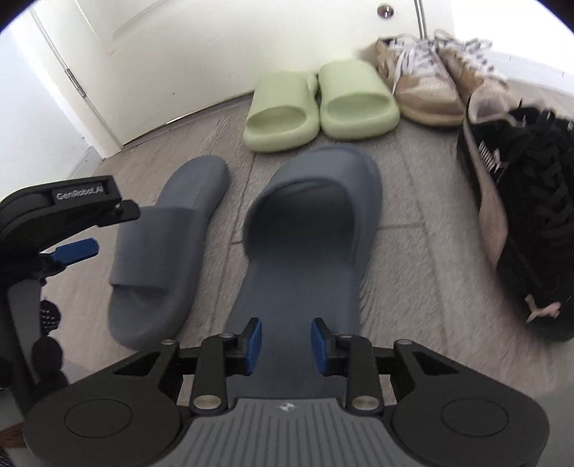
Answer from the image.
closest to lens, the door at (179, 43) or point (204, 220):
Point (204, 220).
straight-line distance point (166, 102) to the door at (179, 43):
16.0 centimeters.
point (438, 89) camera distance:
26.1 centimeters.
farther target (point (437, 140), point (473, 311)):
Point (437, 140).
